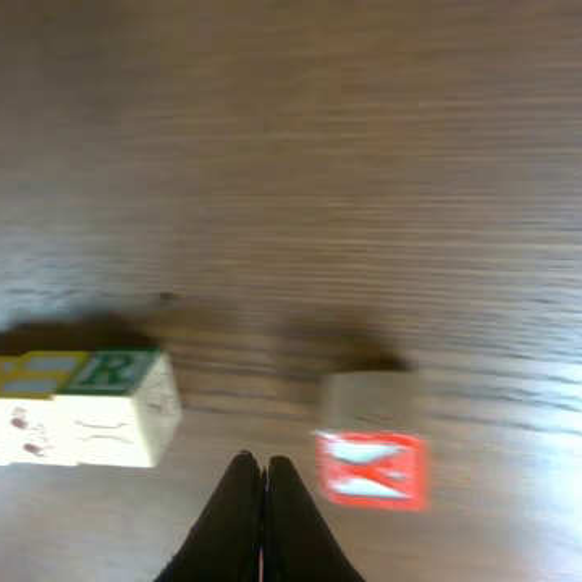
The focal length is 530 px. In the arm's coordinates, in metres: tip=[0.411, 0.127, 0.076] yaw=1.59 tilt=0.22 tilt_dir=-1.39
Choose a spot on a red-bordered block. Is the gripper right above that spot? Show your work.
Red-bordered block: pixel (369, 461)
Going straight down, the gripper lands at: (315, 287)
Gap right in the picture ≈ 0.022 m
Gap up in the picture ≈ -0.041 m
Picture right, in the arm's axes = (cos(yaw), sin(yaw)) = (cos(1.59), sin(1.59)) = (-0.019, 1.000)
Picture up, in the arm's axes = (-sin(yaw), cos(yaw)) = (-1.000, -0.019)
Move = gap right × picture right + gap up × picture up = 0.022 × (-0.019, 1.000) + (-0.041) × (-1.000, -0.019) = (0.041, 0.023) m
Goal = tip + move = (0.411, 0.127) + (0.041, 0.023) = (0.452, 0.150) m
Length of the move = √(0.041² + 0.023²) = 0.047 m
Lined up (within 0.02 m)? 0.047 ≥ 0.02, so no
